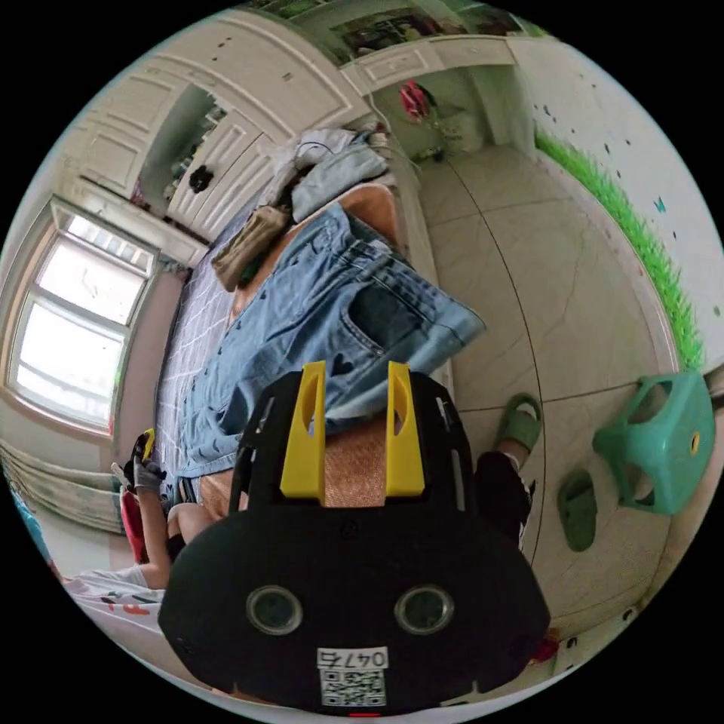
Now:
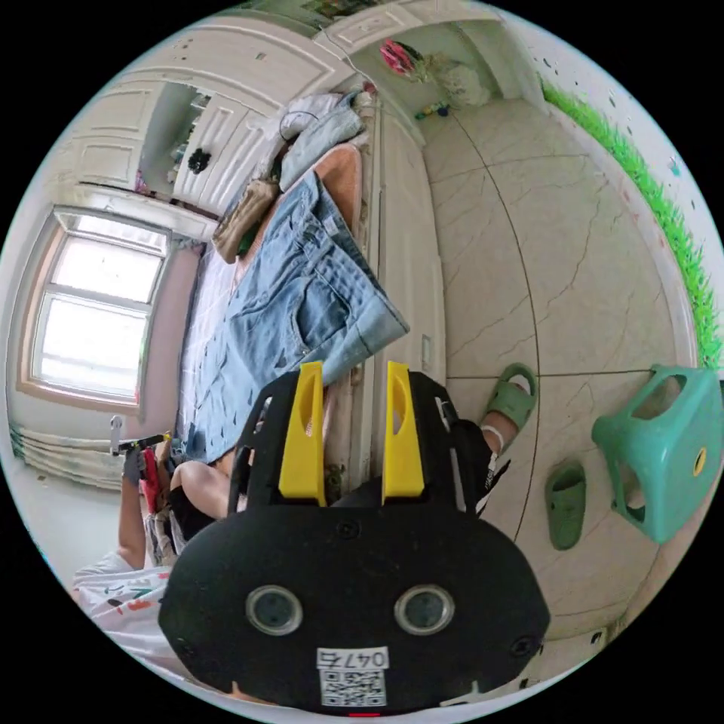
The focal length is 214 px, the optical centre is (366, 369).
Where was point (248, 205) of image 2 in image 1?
[255, 232]
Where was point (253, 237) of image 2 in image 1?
[259, 266]
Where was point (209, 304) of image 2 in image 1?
[196, 334]
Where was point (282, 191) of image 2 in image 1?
[295, 222]
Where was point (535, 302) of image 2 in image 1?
[531, 337]
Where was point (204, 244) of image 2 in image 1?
[190, 270]
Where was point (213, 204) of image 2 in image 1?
[206, 229]
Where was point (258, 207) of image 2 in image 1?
[267, 234]
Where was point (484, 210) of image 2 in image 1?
[480, 252]
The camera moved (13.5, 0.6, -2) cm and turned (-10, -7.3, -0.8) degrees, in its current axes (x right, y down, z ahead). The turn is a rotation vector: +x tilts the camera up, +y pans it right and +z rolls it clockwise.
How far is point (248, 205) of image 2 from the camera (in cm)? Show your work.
Match in image 1: (255, 232)
Lens distortion: too large to triangulate
Depth ≈ 64.6 cm
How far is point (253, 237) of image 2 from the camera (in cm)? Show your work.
Match in image 1: (259, 266)
Lens distortion: too large to triangulate
Depth ≈ 69.7 cm
